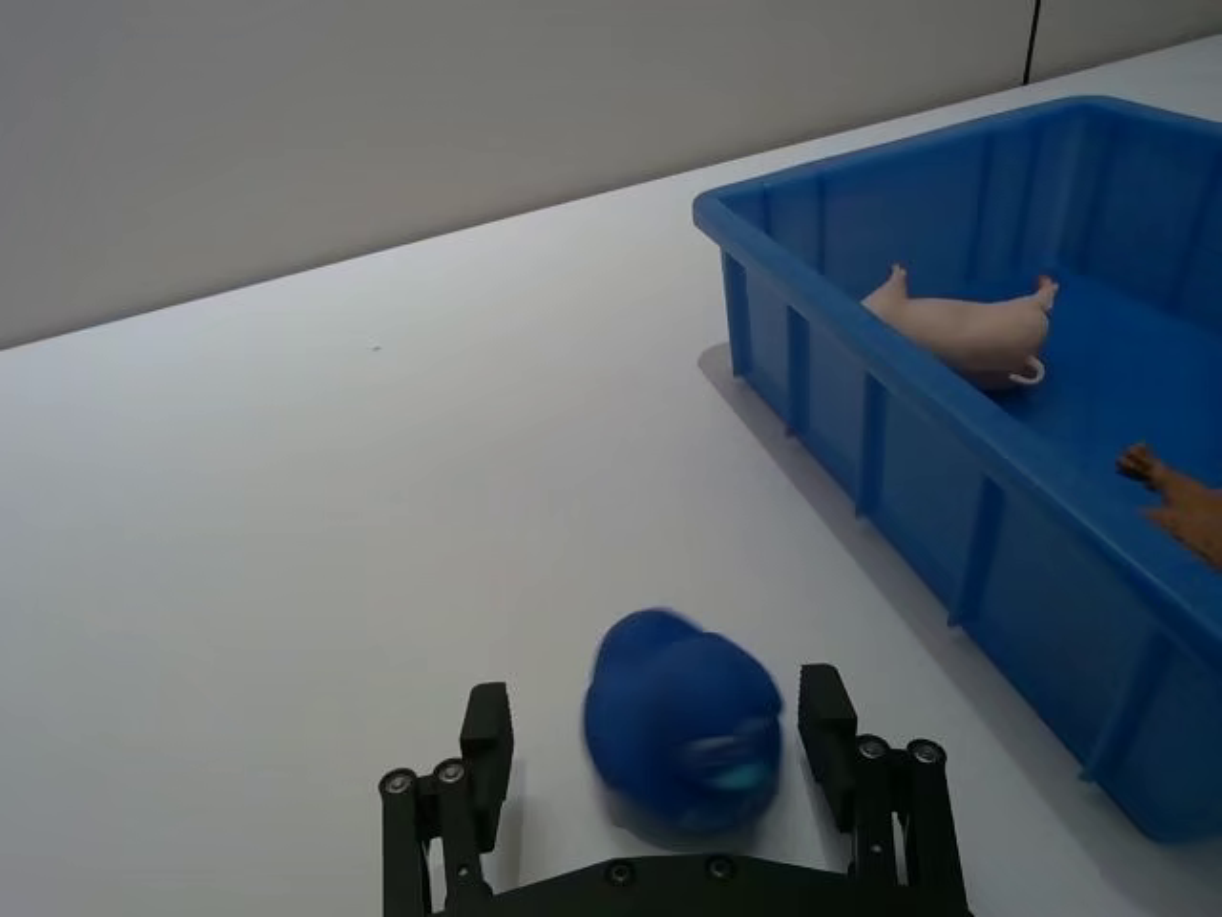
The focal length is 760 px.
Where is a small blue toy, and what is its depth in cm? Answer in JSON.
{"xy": [680, 705], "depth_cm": 15.6}
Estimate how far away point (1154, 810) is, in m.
0.148
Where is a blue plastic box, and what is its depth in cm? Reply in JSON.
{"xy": [1110, 577], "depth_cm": 12.5}
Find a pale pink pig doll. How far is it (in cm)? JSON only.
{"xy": [990, 342], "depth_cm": 24.3}
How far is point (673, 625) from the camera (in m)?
0.183
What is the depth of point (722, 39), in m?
0.485
